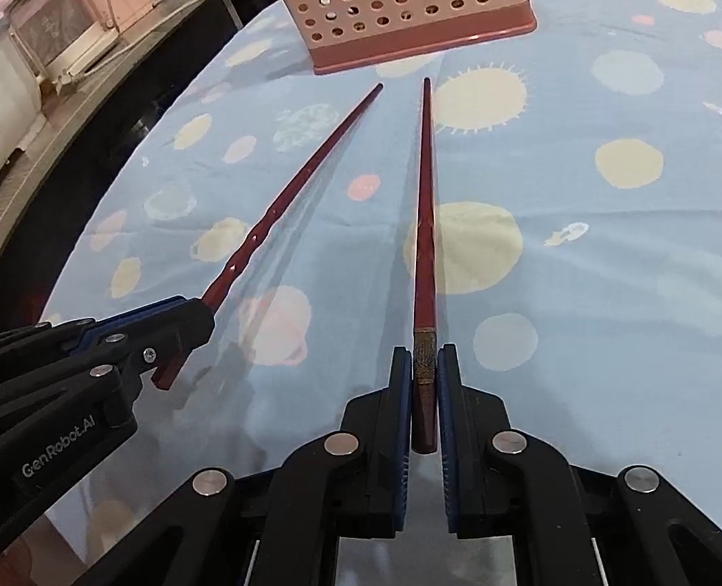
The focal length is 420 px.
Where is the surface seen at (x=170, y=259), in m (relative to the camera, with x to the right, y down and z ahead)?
(-0.128, -0.020, 0.264)

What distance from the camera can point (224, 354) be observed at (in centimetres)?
20.5

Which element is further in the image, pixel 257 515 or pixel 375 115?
pixel 375 115

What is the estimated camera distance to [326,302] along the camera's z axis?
19.7 centimetres

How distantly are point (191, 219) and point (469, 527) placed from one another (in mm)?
267

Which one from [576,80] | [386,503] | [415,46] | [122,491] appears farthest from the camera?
[415,46]

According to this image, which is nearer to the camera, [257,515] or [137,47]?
[257,515]

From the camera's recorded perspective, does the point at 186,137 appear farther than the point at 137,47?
No

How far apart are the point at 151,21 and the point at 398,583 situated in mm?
752

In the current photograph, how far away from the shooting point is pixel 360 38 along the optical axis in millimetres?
285

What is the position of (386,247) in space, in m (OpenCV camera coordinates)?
(0.012, -0.021, 0.200)

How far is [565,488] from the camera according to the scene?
0.201ft

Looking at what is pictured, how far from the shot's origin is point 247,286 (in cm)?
22.3

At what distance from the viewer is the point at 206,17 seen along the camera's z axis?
62.1 cm

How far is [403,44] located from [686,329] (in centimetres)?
27.4

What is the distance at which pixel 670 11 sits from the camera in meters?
0.215

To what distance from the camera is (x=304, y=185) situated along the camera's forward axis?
24.6cm

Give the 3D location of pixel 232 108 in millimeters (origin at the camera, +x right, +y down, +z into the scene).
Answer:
(-121, -161, 346)

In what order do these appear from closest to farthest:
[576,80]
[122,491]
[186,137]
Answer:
1. [122,491]
2. [576,80]
3. [186,137]

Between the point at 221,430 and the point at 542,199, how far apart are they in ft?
0.600

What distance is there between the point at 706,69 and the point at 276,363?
0.307 meters

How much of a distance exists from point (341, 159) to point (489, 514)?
221 millimetres

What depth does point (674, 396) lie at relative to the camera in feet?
0.382
